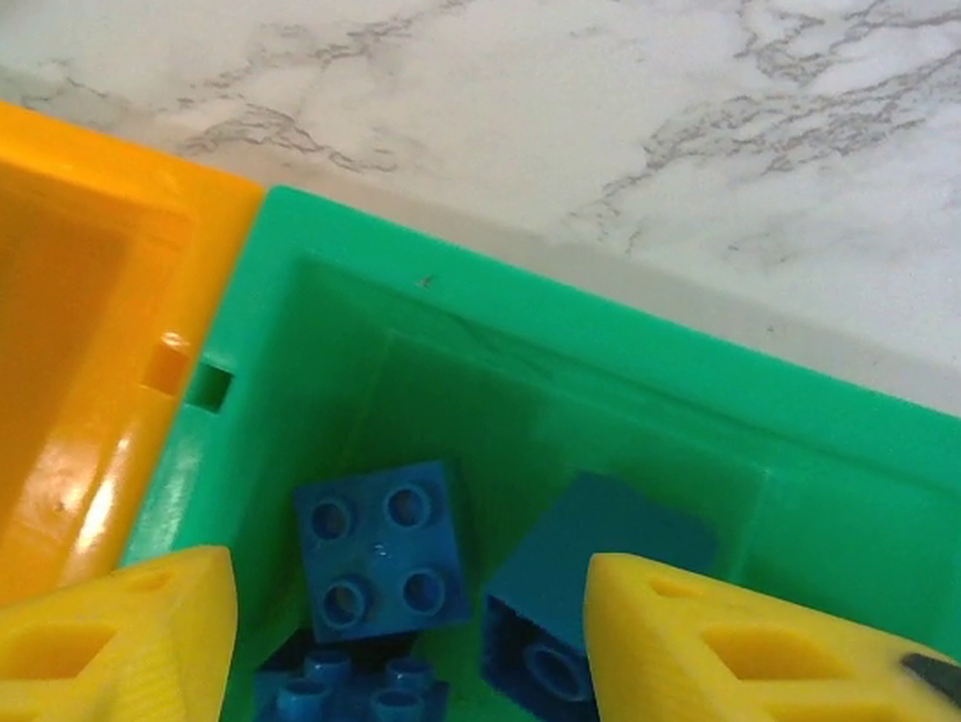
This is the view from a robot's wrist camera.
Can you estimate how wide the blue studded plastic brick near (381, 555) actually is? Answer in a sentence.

The blue studded plastic brick near (381, 555) has a width of 3.1 centimeters.

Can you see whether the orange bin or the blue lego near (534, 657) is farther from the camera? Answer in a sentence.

Of the orange bin and the blue lego near (534, 657), the one farther from the camera is the orange bin.

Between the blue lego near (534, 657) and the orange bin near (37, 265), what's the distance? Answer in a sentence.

Taking depth into account, the blue lego near (534, 657) and the orange bin near (37, 265) are 17.6 centimeters apart.

